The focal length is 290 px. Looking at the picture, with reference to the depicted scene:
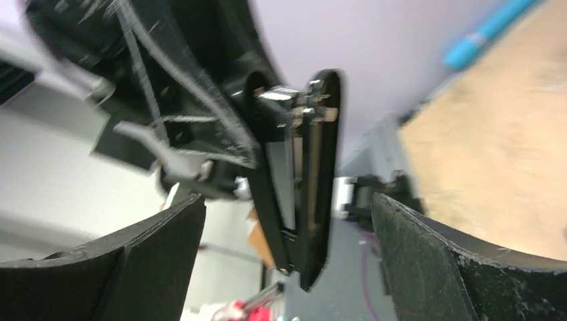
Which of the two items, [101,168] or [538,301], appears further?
[101,168]

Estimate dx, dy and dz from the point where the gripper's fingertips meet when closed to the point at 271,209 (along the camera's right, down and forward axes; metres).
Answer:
(-0.008, 0.000, 0.022)

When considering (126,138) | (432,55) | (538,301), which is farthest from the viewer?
(126,138)

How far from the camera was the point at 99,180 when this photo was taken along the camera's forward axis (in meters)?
2.640

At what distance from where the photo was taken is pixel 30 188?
2.284 m

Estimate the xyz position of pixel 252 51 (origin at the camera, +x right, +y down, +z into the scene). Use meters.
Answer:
(-0.023, -0.070, 0.180)

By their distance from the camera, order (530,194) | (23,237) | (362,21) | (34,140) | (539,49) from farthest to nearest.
1. (34,140)
2. (23,237)
3. (362,21)
4. (539,49)
5. (530,194)

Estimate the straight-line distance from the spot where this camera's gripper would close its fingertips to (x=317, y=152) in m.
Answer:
0.036

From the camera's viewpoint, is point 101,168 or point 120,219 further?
point 101,168

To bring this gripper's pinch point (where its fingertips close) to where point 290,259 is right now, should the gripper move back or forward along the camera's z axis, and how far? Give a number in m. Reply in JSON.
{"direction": "forward", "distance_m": 0.044}

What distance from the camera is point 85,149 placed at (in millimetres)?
2778

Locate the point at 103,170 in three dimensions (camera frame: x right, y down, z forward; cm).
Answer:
(-175.5, 6.0, 272.2)

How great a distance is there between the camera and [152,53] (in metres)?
0.161

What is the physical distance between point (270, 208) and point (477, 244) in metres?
0.108

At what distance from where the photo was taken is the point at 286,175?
0.512 feet

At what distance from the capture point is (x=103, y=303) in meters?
0.068

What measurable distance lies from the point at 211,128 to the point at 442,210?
46.0cm

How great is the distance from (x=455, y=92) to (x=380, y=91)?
16.9 centimetres

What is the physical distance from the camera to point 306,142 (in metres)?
0.141

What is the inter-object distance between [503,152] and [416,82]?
290mm

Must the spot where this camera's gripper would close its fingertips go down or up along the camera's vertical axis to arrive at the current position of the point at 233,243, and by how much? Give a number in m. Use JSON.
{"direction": "down", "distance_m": 0.736}

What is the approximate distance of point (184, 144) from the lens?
0.614ft

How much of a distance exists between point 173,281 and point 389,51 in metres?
0.636

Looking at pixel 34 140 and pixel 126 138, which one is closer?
pixel 126 138

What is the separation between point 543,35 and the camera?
44.6cm

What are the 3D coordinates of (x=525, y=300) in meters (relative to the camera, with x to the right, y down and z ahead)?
(0.043, 0.025, 0.053)

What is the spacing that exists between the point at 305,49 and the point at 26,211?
2.611m
